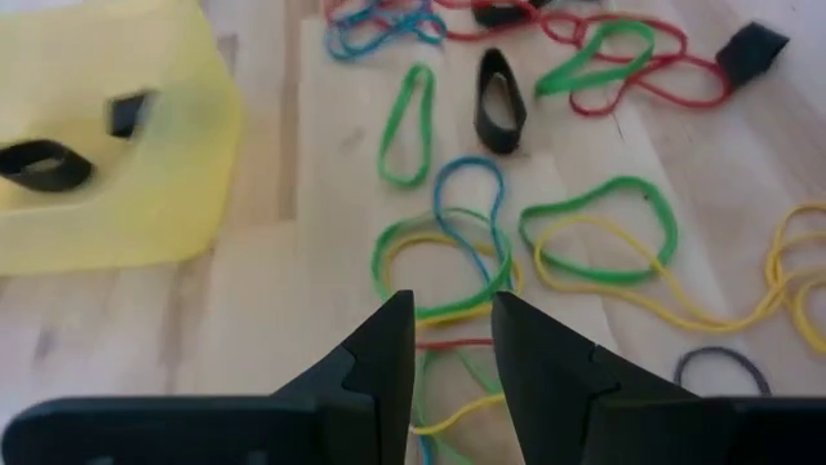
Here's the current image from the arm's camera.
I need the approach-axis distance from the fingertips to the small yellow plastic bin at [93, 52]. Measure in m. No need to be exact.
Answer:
Around 0.15 m to go.
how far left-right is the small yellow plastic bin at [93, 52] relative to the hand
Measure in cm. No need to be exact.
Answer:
Probably 19 cm to the left.
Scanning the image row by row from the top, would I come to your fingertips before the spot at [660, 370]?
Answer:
Yes.
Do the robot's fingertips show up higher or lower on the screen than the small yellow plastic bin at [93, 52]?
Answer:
In the picture, the robot's fingertips appear lower than the small yellow plastic bin at [93, 52].
